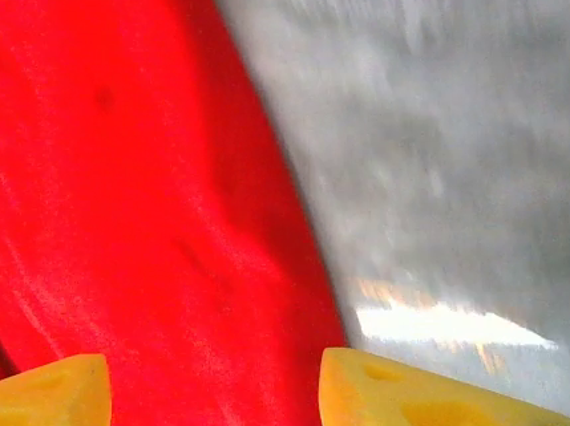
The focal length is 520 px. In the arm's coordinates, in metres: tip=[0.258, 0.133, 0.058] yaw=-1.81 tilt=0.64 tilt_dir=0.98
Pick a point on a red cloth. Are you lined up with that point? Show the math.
Red cloth: pixel (43, 169)
Where the gripper would land if lowered straight down: (304, 297)
Offset right in the image ~ -0.087 m
Offset up in the image ~ 0.023 m
Image right, in the arm's axes = (cos(yaw), sin(yaw)) = (cos(-1.81), sin(-1.81)) = (-0.237, -0.972)
Image up, in the arm's axes = (-sin(yaw), cos(yaw)) = (0.972, -0.237)
Move = offset right * image right + offset up * image up = -0.087 * (-0.237, -0.972) + 0.023 * (0.972, -0.237) = (0.043, 0.079) m
Target = tip + move = (0.258, 0.133) + (0.043, 0.079) = (0.301, 0.212) m
Distance to move = sqrt(0.043**2 + 0.079**2) = 0.090 m
Lined up (within 0.02 m)? 0.090 >= 0.02, so no
